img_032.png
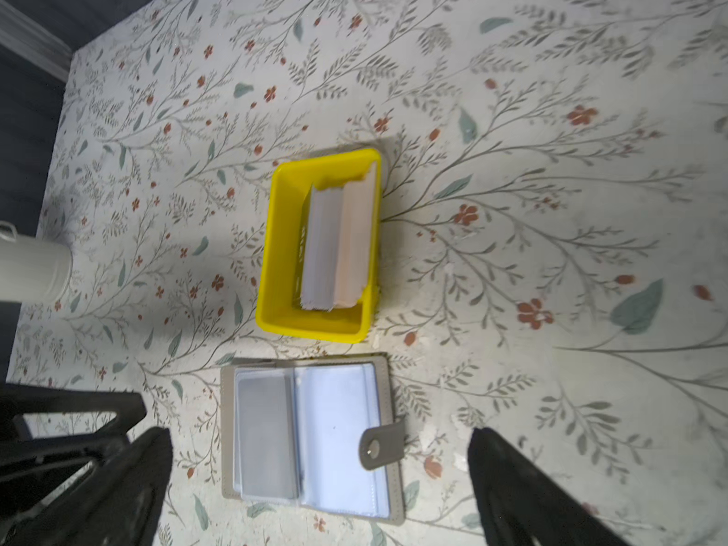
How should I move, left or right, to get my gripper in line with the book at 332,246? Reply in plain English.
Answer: The answer is right.
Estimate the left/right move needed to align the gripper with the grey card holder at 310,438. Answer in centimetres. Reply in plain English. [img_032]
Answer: That's 0.7 centimetres left.
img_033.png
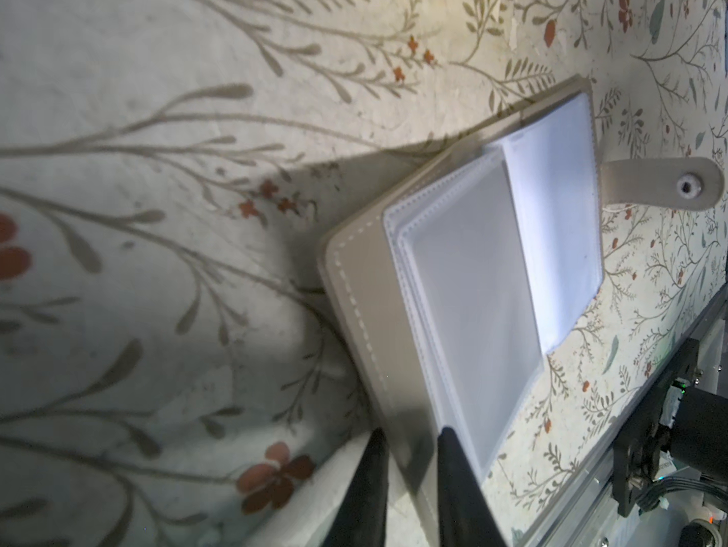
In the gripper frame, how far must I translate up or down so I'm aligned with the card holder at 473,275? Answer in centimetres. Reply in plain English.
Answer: Roughly 3.4 centimetres up.
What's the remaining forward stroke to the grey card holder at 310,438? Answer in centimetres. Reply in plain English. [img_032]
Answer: Something like 10.1 centimetres.
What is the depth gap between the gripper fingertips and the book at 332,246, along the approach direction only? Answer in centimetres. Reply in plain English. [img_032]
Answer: Around 14.5 centimetres to go.
